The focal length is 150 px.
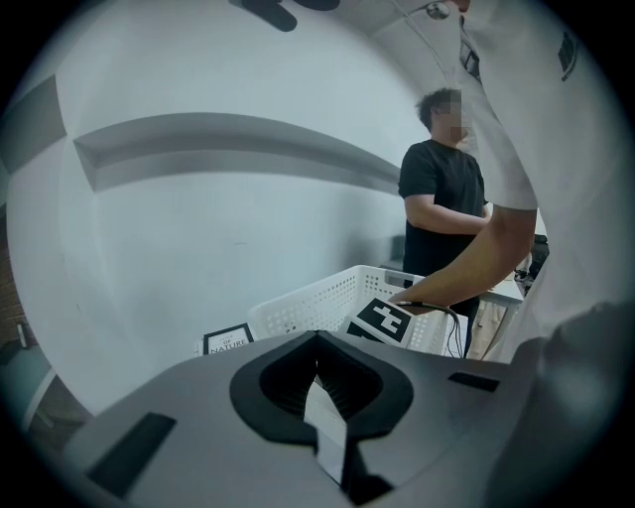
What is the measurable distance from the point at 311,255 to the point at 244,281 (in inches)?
13.82

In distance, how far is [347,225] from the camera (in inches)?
35.15

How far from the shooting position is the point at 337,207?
82.0 cm

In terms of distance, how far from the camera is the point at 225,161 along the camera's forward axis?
1.529 ft

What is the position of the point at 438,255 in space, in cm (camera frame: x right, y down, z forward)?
(56.1, 0.4, 60.1)

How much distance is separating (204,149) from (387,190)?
116.8 centimetres

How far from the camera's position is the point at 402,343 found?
0.120 m

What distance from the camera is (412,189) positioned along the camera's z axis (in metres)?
0.556

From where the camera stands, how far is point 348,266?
3.194 feet

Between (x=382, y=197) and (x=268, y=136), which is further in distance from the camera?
(x=382, y=197)

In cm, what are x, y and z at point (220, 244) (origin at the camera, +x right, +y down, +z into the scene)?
(-38.8, -3.9, 52.6)

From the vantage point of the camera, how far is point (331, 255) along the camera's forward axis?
2.849 ft

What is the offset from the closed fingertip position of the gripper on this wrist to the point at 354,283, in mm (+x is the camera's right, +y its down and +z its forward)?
(97, 32, 325)

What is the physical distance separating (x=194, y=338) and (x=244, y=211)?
611mm

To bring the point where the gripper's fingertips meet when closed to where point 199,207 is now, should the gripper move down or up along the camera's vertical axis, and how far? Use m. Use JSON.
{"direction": "up", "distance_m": 0.227}

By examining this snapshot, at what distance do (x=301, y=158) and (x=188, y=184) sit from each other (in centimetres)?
49.2

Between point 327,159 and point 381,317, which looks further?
point 327,159

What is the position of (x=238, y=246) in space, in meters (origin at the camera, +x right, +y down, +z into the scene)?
(-0.331, -0.033, 0.569)

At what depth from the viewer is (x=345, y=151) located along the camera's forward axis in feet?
2.205

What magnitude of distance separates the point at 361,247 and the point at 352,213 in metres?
0.249

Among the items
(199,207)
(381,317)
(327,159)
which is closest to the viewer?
(381,317)

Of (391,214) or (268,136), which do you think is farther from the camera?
(391,214)

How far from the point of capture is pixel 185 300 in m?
0.469

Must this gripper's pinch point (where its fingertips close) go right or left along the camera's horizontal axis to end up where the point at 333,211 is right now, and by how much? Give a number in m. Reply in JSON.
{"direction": "right", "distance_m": 0.072}

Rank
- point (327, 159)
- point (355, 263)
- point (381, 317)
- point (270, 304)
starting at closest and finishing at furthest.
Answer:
point (381, 317)
point (270, 304)
point (327, 159)
point (355, 263)

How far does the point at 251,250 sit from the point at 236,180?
294mm

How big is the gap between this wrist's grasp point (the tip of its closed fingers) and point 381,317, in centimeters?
7.4
